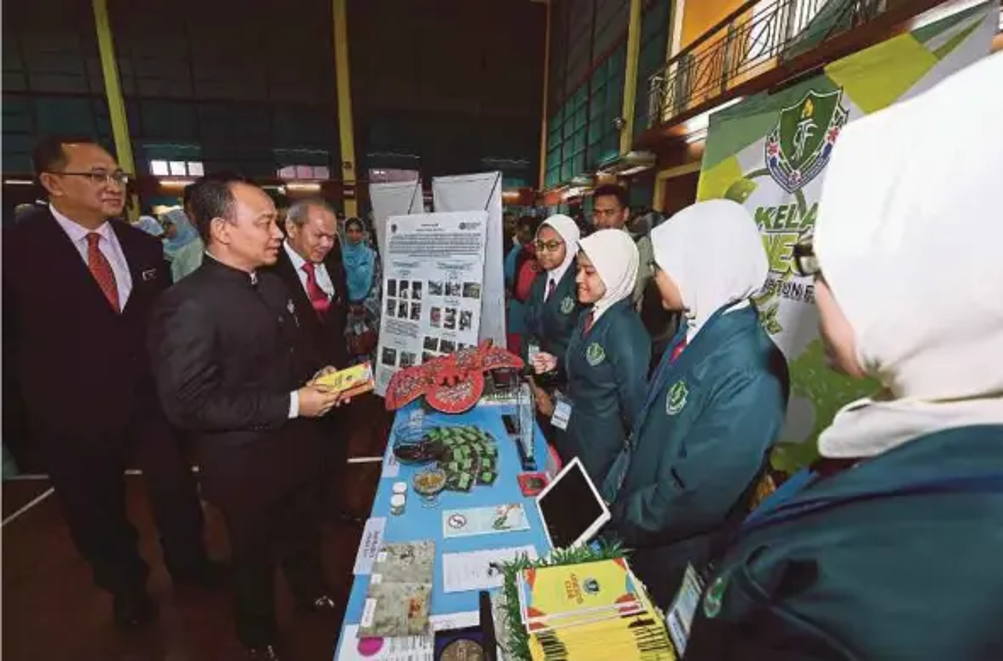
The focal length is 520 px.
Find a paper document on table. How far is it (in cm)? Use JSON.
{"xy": [385, 648], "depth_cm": 90.5}
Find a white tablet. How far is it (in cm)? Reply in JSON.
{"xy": [572, 508], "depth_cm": 110.6}
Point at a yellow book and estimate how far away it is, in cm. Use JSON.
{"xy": [577, 593], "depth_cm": 83.4}
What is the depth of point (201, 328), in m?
1.12
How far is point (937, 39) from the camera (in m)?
1.33
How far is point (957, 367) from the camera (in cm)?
54.0
